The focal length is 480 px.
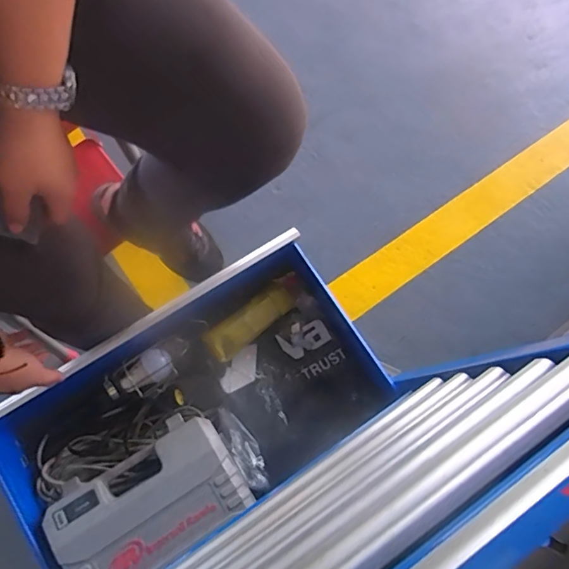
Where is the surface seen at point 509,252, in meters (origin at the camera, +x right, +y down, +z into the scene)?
(0.591, -0.084, 1.263)

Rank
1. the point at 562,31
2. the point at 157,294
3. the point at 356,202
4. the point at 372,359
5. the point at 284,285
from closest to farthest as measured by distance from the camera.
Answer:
the point at 372,359 → the point at 284,285 → the point at 157,294 → the point at 356,202 → the point at 562,31

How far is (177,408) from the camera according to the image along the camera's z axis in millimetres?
844

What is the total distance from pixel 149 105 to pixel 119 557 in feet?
2.041

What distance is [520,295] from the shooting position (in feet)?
3.977

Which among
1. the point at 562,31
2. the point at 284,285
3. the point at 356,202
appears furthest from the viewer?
the point at 562,31

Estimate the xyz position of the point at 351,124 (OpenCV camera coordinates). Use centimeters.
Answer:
(18.1, -43.4, 130.4)

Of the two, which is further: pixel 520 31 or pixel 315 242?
pixel 520 31

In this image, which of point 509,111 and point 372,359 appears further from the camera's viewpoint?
point 509,111

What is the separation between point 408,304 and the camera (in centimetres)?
122.1

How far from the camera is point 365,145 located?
1.295 m

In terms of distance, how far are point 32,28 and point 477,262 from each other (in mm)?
1126

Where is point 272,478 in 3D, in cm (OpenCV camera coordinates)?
(-1.9, 31.8, 79.1)

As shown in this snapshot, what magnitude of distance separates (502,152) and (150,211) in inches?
40.10

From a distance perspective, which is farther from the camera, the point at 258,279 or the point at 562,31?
the point at 562,31

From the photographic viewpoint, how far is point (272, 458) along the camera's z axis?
2.648 ft

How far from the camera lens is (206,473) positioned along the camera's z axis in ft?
2.474

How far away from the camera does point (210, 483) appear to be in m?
0.747

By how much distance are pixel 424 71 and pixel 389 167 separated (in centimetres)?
33.9

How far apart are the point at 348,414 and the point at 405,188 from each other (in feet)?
2.236

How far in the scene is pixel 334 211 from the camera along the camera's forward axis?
4.138 feet

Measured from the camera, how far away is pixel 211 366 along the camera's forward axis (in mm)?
859

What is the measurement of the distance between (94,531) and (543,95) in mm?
1531
